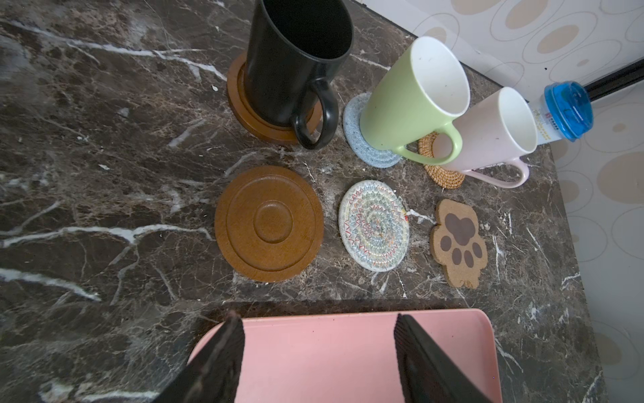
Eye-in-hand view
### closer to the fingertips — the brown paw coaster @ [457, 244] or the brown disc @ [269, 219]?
brown disc

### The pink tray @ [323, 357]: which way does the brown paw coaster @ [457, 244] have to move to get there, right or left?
left

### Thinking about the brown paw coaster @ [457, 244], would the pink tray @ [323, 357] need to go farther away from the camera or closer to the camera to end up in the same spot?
farther

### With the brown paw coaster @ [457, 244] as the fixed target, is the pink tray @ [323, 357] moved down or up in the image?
up

